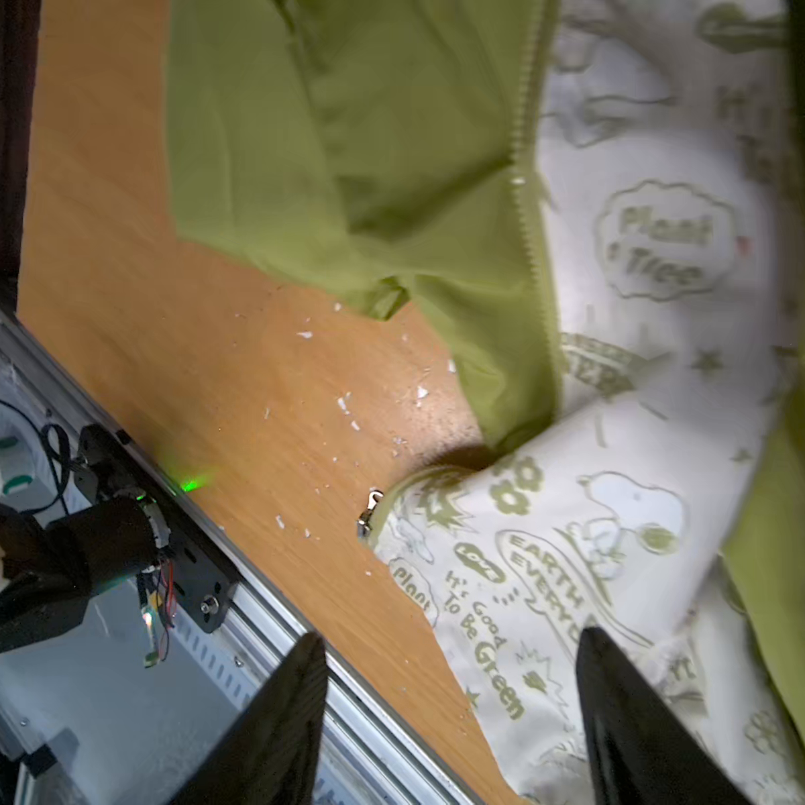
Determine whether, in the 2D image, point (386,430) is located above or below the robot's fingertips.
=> Point (386,430) appears above the robot's fingertips in the 2D image.
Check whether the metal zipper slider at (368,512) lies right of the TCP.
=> No
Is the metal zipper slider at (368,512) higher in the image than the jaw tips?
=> Yes.
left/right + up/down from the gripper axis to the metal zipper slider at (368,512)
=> To center the metal zipper slider at (368,512) on the tool axis, the gripper moves 4.6 cm left and 10.1 cm down.
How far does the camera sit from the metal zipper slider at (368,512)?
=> The camera is 28.5 cm from the metal zipper slider at (368,512).
